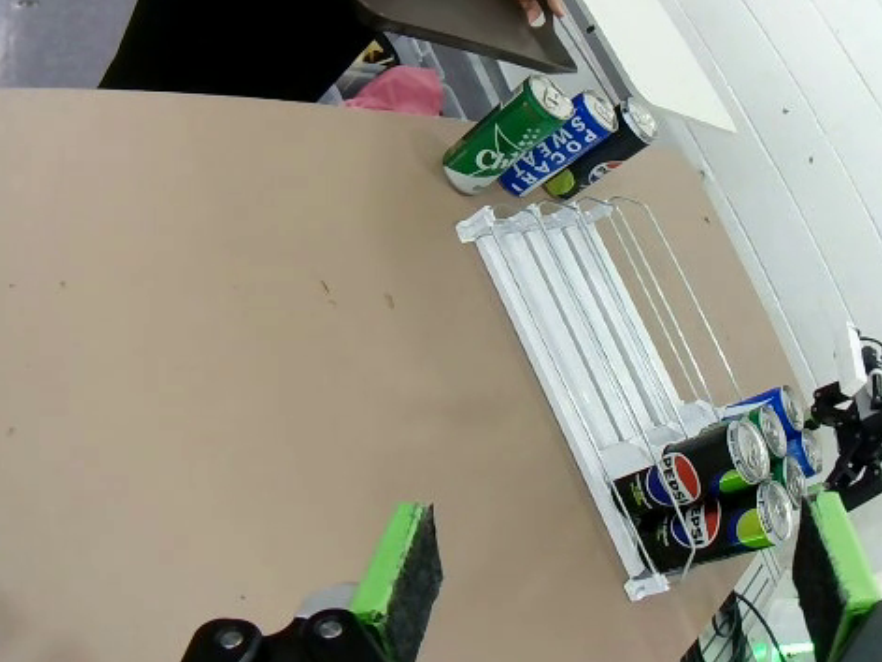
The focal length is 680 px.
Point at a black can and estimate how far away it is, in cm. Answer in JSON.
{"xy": [636, 135], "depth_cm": 68.8}
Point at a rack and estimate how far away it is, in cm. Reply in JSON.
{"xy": [615, 331], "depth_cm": 72.4}
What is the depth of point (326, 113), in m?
0.552
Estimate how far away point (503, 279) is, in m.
0.617
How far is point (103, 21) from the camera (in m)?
1.441
